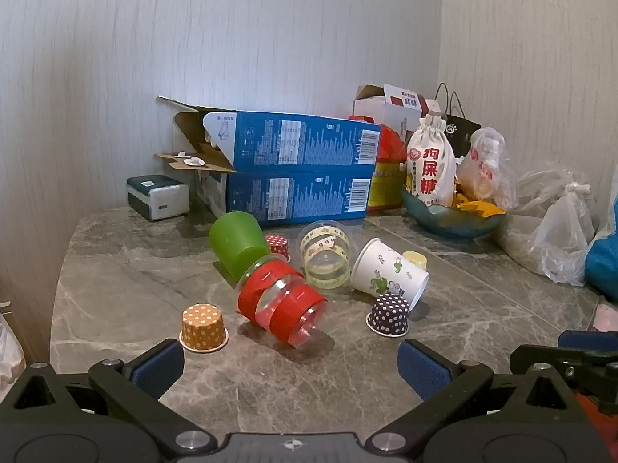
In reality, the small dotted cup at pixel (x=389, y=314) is 2 inches wide.
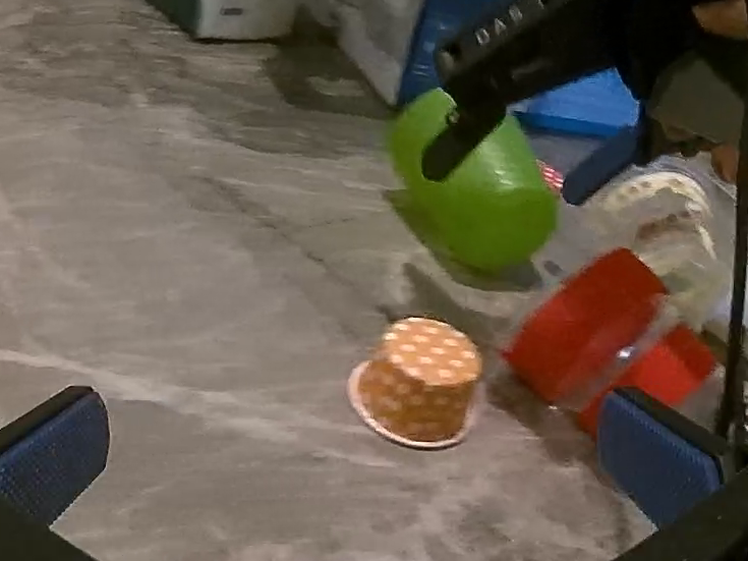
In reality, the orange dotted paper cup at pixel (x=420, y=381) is 2 inches wide.
